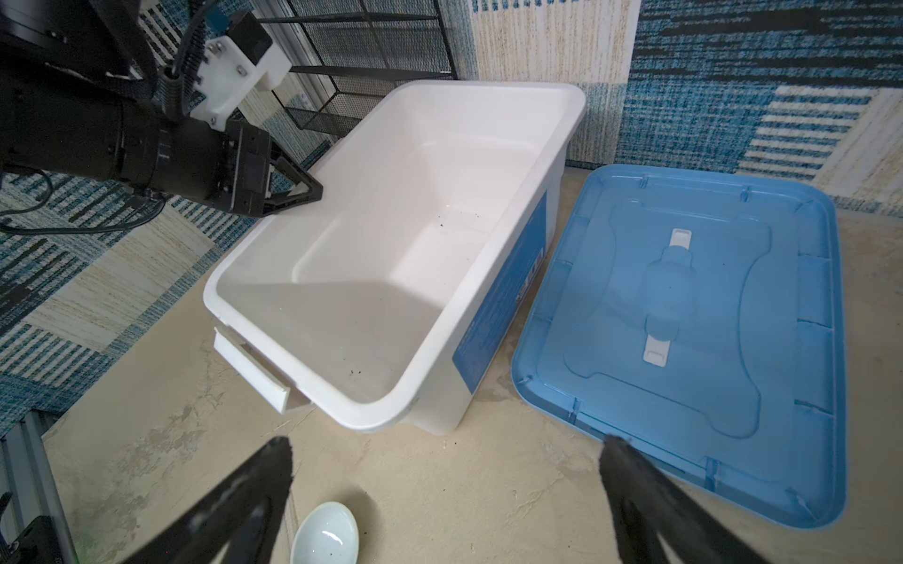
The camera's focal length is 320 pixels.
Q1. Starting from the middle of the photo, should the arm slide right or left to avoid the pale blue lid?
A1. Left

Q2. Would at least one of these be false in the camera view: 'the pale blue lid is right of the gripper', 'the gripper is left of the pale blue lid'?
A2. No

